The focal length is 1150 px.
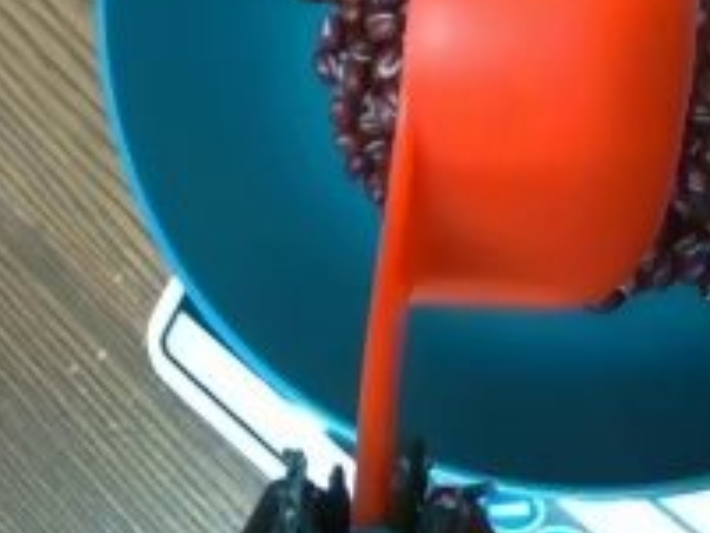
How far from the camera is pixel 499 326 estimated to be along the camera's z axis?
0.748ft

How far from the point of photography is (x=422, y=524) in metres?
0.085

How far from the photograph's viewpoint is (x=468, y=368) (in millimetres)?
214

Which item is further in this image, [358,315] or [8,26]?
[8,26]

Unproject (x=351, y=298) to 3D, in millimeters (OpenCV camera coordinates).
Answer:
(0, 6, 221)

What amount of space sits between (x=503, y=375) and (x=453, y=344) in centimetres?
1.2

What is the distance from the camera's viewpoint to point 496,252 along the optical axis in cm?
12.2

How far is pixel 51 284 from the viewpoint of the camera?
0.343 metres

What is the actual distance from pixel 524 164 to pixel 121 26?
0.113m

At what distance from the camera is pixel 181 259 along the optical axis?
0.658ft

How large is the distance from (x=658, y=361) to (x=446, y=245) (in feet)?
0.350

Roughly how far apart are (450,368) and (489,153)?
10.1cm

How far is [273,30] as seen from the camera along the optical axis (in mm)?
235

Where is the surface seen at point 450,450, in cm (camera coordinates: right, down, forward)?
(1.5, 2.9, 18.5)

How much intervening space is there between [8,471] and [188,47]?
0.182 metres

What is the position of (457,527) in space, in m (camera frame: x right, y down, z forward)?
(0.007, 0.018, 0.084)

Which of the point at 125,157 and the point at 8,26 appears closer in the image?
the point at 125,157

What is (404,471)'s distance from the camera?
0.095 metres

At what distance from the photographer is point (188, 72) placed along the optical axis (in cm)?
21.8

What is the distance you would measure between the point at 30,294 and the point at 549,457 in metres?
0.208
